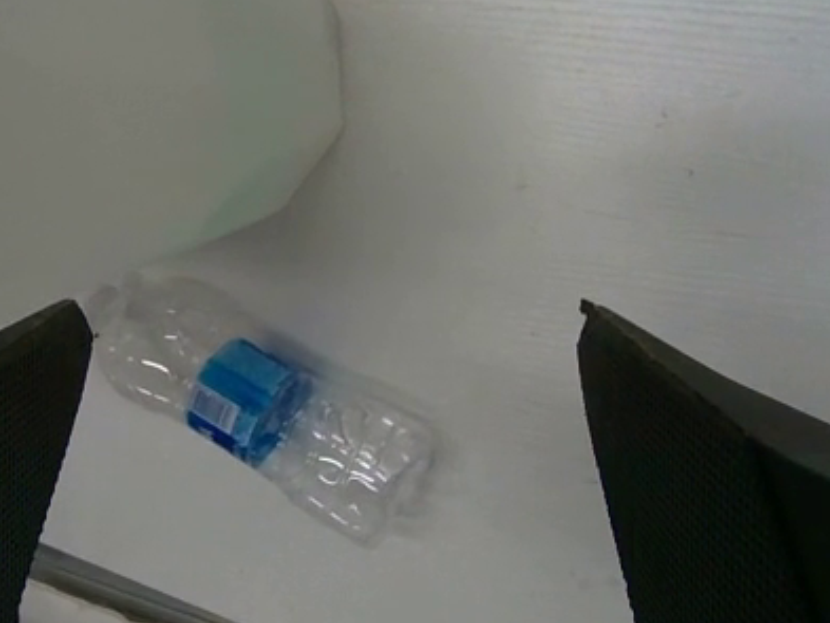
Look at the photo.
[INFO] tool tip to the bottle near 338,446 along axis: 11.7 centimetres
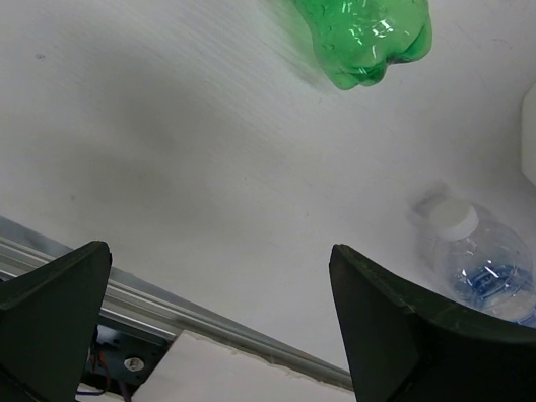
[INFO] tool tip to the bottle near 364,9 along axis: 12.0 centimetres
